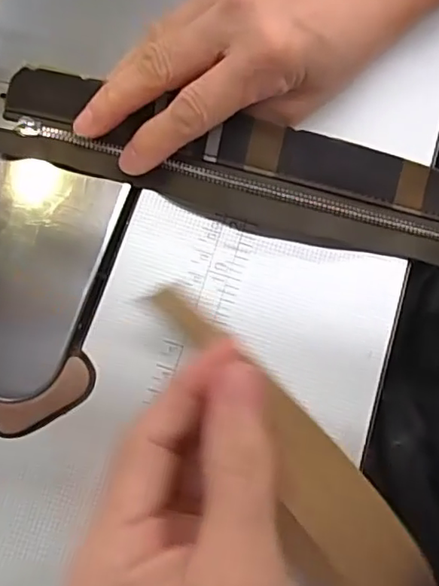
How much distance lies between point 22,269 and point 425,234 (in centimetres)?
17.4

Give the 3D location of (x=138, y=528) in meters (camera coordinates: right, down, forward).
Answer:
(-0.021, 0.062, 0.166)

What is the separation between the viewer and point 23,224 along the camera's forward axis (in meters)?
0.254

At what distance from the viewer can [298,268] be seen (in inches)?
9.86

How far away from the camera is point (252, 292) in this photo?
249 mm

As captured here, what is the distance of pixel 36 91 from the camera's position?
0.253m

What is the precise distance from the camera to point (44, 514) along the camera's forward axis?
0.764 ft

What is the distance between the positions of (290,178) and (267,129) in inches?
0.88

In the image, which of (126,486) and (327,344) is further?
(327,344)

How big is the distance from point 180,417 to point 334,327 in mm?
93

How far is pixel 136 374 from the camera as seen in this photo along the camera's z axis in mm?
243

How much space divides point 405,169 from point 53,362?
0.551 ft

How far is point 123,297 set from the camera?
9.83 inches

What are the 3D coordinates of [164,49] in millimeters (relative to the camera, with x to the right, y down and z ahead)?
(-21, -94, 218)

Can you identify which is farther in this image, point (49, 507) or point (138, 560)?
point (49, 507)

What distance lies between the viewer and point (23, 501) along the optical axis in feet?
0.770

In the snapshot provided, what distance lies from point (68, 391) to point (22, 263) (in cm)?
5.8

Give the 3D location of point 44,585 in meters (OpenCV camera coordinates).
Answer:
(-0.063, 0.105, 0.228)

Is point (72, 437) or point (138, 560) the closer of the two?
point (138, 560)

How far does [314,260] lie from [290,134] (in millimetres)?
55

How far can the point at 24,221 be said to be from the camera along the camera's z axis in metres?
0.254
